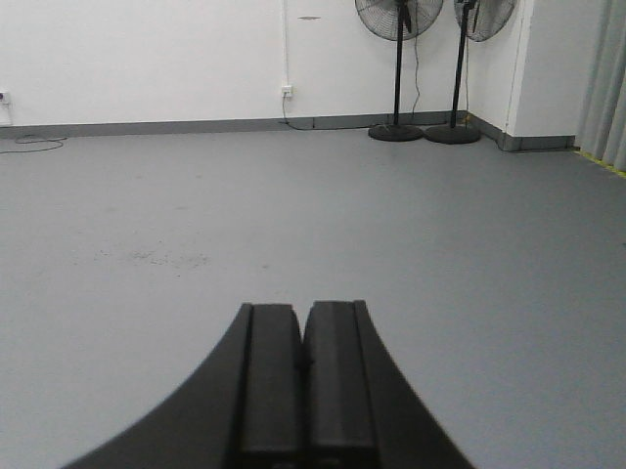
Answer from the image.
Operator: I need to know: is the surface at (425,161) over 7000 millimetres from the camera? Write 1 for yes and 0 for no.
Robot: 0
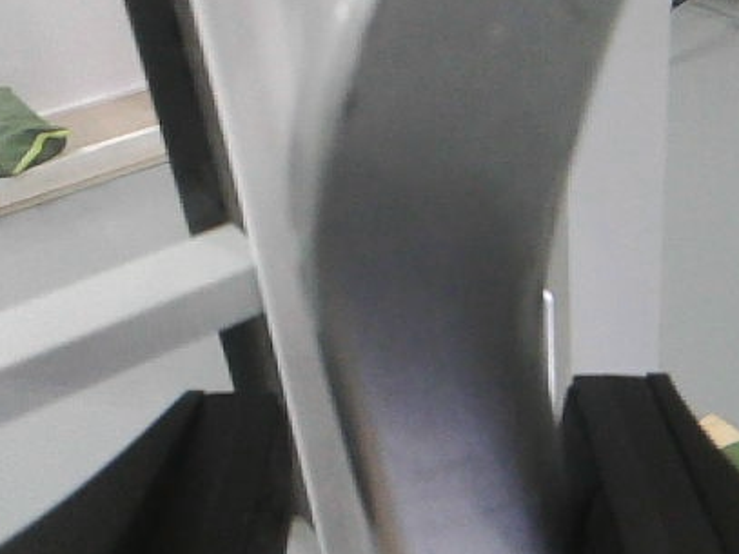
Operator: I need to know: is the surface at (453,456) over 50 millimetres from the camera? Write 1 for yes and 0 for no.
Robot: 1
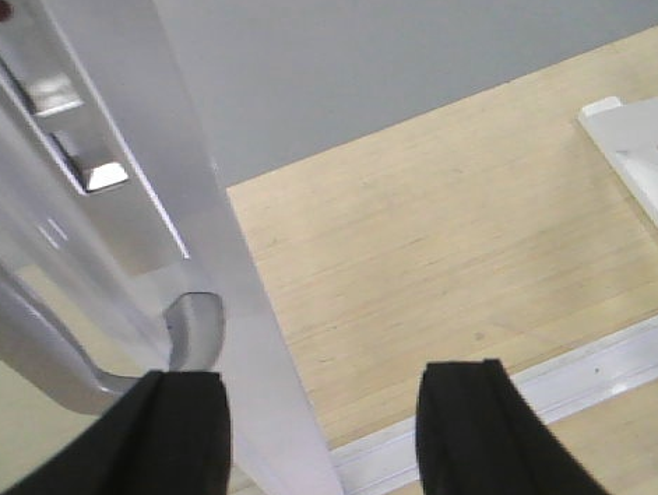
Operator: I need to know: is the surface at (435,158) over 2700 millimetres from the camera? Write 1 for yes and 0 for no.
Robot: 0
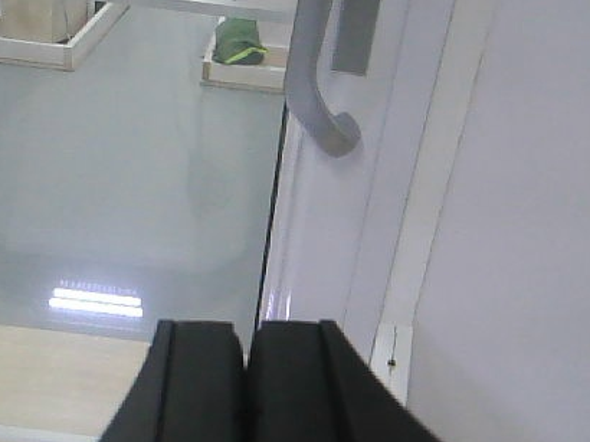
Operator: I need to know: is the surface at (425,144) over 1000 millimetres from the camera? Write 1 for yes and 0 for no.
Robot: 0
